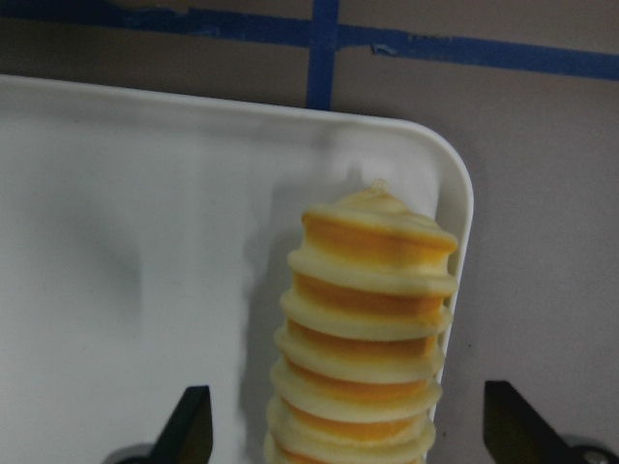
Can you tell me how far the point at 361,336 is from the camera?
0.147m

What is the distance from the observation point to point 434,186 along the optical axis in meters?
0.184

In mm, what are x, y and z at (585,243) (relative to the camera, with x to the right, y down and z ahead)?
(118, 5, 193)

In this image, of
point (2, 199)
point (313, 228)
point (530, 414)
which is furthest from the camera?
point (2, 199)

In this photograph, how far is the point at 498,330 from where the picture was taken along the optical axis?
0.659 ft

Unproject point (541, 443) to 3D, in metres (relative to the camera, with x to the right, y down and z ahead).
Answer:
(0.056, 0.052, 0.110)

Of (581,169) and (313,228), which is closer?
(313,228)

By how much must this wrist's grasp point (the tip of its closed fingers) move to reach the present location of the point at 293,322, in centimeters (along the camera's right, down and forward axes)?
(-1.8, -2.5, 0.1)

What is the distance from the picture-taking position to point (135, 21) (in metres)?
0.169

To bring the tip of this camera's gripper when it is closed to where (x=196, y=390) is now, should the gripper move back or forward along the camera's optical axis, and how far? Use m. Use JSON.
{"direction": "back", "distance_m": 0.020}

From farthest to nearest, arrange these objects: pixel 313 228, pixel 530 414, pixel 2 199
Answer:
pixel 2 199 > pixel 313 228 > pixel 530 414

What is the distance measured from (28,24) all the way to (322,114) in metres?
0.116

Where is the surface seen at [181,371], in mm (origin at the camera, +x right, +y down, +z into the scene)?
(-58, 62, 199)

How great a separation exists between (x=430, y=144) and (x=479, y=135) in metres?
0.023

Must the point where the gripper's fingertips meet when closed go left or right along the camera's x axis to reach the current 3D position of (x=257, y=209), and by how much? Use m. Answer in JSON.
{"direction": "left", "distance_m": 0.034}

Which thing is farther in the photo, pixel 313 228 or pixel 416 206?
pixel 416 206

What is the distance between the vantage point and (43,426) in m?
0.202

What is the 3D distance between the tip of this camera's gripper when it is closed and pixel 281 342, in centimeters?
2.9

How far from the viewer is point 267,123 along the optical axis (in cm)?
17.6

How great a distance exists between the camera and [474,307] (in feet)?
0.650

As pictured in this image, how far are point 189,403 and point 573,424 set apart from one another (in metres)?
0.184

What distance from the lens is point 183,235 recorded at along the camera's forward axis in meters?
0.186

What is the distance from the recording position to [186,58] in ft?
0.567

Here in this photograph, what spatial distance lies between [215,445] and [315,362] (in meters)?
0.088

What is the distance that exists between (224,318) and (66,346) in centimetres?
7.0

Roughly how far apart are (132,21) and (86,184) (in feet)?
0.214

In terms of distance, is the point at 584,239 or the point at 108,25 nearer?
the point at 108,25
